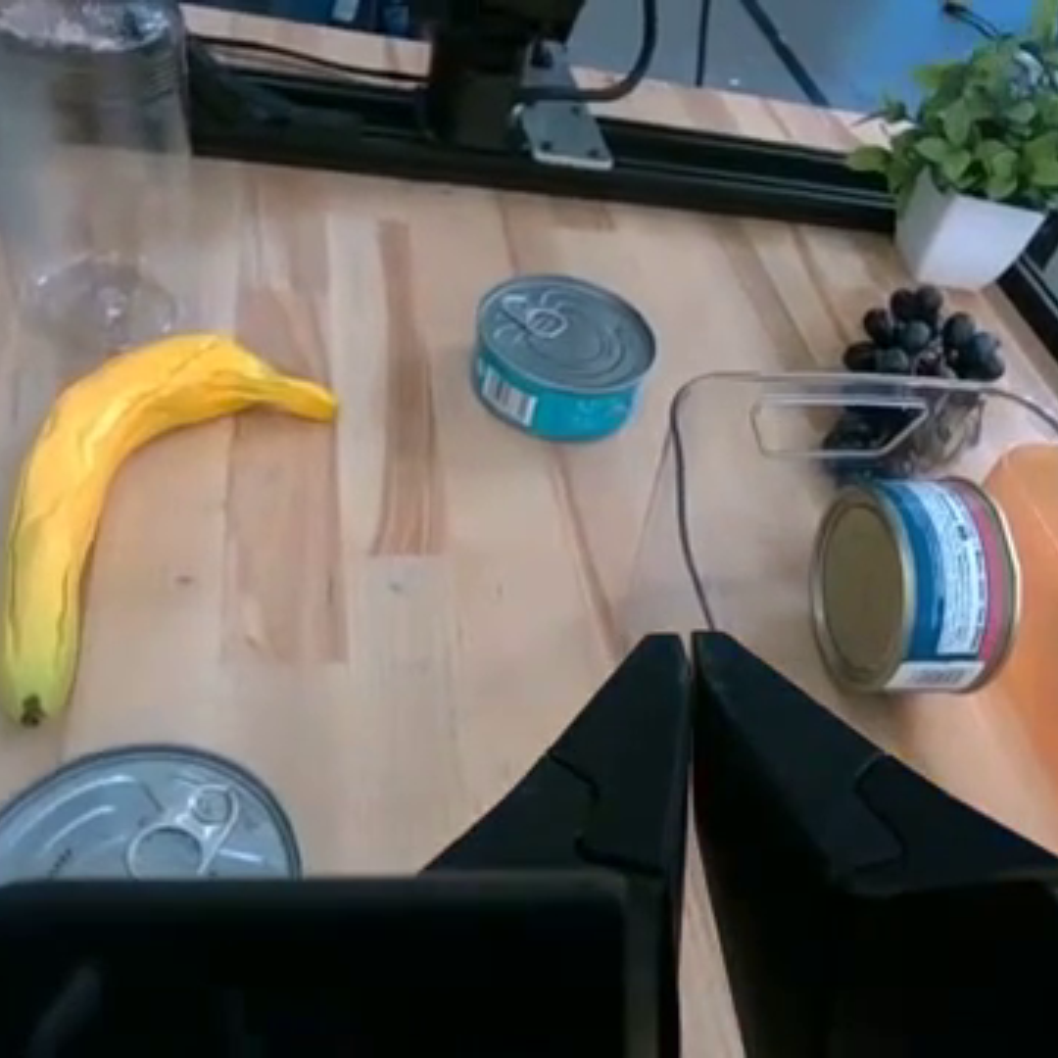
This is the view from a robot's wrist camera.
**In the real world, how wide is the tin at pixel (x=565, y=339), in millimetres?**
I'd estimate 83 mm.

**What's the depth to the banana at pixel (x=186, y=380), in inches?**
The banana at pixel (x=186, y=380) sits about 14.7 in away.

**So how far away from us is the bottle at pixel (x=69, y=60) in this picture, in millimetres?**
It's about 320 mm away.

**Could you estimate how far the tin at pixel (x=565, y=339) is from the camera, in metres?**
It's 0.447 m away.

